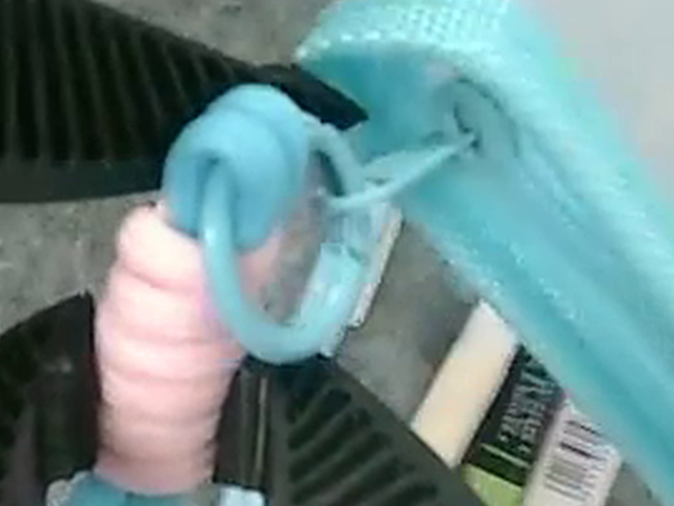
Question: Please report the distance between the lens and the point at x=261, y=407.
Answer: 4.7 in

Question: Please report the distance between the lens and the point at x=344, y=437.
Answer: 4.3 in

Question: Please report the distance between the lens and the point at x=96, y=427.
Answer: 4.8 in

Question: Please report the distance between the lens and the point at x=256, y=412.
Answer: 4.8 in

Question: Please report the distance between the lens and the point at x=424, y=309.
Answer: 10.2 in

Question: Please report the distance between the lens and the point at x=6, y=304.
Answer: 9.3 in

